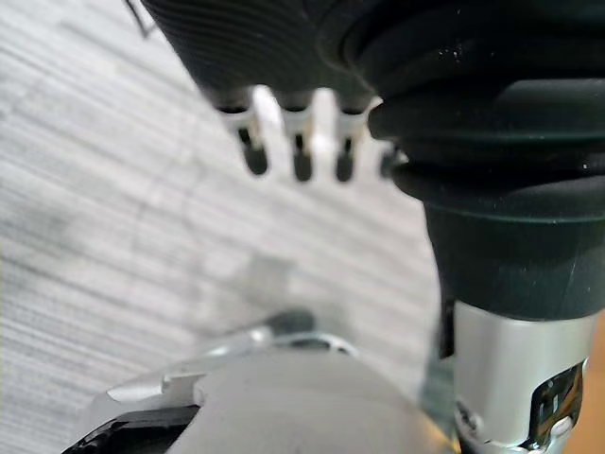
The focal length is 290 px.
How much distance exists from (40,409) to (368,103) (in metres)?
0.560

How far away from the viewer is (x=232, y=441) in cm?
10.9

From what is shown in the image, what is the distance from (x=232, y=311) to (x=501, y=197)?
0.489 metres

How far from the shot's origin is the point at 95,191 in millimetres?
482

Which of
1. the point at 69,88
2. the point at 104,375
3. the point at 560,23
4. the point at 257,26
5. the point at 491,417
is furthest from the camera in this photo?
the point at 69,88

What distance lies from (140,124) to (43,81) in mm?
168

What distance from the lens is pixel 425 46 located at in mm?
84

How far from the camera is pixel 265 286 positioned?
0.534 metres

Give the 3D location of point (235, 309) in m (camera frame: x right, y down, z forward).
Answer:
(-0.135, 0.133, 0.507)

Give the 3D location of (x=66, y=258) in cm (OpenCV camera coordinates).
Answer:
(-38.2, 3.8, 44.4)

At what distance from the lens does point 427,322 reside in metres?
0.629

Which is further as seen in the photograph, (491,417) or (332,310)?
(332,310)

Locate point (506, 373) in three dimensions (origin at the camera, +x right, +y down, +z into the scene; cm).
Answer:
(8.3, 5.9, 12.2)

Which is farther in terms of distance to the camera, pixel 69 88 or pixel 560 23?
pixel 69 88

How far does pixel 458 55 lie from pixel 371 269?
1.840 feet

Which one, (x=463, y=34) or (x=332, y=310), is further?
(x=332, y=310)

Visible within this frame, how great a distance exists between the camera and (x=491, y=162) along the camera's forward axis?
0.083 meters

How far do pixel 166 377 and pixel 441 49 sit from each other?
0.270m

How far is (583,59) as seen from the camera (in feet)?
0.235

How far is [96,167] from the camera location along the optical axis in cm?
49.1

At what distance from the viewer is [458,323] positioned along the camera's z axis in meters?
0.132

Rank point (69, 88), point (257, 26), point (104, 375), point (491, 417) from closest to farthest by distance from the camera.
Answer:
1. point (257, 26)
2. point (491, 417)
3. point (104, 375)
4. point (69, 88)

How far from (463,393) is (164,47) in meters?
0.738
